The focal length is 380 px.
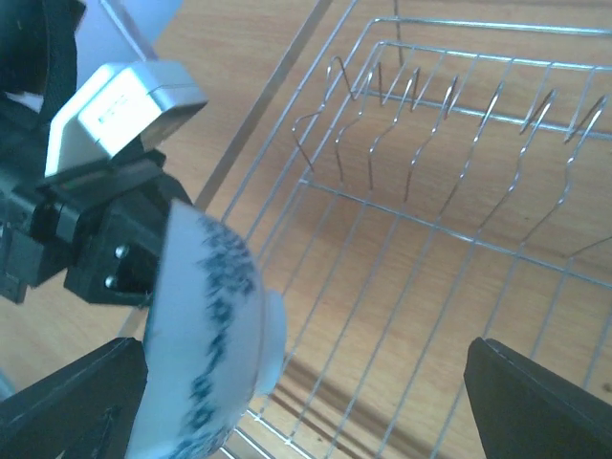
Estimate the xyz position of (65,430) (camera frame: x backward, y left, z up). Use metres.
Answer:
(-0.066, 0.042, -0.036)

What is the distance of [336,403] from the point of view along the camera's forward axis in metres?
0.296

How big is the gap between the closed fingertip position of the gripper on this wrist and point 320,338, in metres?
0.233

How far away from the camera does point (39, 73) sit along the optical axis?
194 mm

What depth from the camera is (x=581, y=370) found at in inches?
9.73

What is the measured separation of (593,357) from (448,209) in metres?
0.142

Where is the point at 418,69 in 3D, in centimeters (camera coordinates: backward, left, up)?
(-38.3, -11.8, 16.1)

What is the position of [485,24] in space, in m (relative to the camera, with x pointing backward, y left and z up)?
(-0.370, -0.181, 0.202)

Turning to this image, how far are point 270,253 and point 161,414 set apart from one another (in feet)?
0.862

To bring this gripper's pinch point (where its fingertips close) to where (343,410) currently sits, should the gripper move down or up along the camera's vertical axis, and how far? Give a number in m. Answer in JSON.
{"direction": "down", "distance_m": 0.110}

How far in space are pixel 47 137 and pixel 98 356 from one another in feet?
0.540

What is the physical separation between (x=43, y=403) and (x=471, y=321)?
28.2cm

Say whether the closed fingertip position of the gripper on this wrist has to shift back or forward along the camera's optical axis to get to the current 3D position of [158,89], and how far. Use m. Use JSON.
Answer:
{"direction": "forward", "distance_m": 0.059}

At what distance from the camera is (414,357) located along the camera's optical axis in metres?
0.288

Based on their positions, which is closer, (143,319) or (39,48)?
(39,48)

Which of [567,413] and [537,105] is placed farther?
[537,105]

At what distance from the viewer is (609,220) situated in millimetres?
273

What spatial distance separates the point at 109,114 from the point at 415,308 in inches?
9.86

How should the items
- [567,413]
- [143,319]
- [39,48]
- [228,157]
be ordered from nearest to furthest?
[567,413] < [39,48] < [143,319] < [228,157]

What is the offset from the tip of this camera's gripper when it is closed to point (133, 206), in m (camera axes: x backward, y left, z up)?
(-0.087, 0.083, 0.044)

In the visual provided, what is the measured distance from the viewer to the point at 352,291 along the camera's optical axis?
32.5 centimetres

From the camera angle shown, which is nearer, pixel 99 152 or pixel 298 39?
pixel 99 152

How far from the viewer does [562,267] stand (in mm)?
273

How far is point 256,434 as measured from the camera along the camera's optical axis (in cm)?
31.0

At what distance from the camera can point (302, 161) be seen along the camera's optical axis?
398mm

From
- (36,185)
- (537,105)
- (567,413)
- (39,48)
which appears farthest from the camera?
(537,105)

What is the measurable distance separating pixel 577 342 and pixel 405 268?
126 mm
